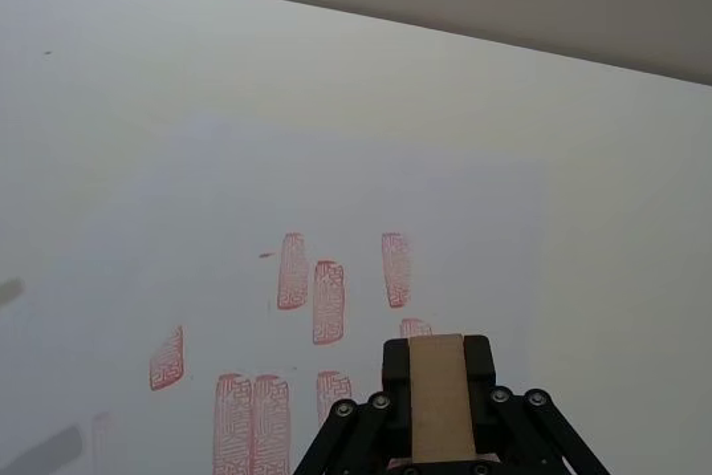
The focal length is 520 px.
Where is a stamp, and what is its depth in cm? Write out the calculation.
Pixel: (440, 398)
Edges: (411, 399), (468, 397)
Size in pixels = sqrt((468 - 411)**2 + (399 - 397)**2) = 57 px
True size ~ 1.7 cm
Distance from the camera = focal length * true size / size in pixels = 520 * 1.7 / 57 = 15.5 cm
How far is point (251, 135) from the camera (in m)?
0.285
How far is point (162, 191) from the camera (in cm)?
25.2
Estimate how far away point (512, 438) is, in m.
0.136
